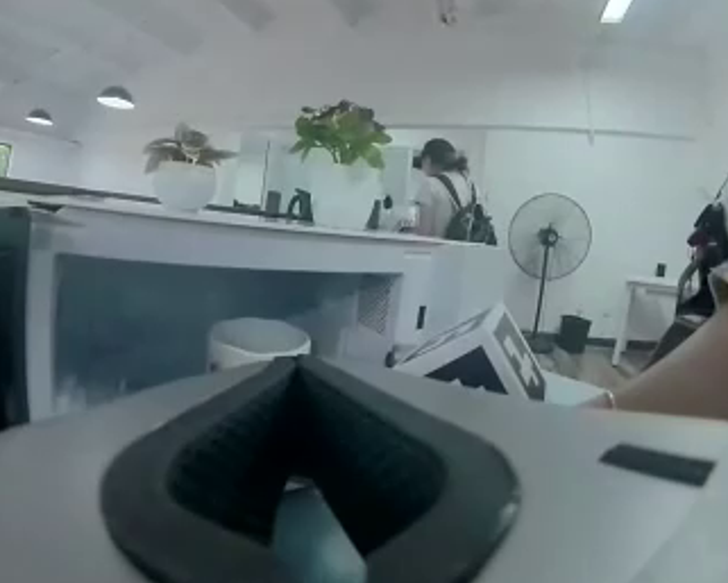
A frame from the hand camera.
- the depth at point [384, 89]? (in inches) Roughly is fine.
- 133 inches
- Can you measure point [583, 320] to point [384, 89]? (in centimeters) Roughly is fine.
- 312 centimeters
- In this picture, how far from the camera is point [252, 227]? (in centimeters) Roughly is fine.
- 22 centimeters
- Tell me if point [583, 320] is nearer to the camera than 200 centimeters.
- no
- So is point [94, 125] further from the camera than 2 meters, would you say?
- yes
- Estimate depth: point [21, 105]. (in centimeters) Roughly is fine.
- 321 centimeters
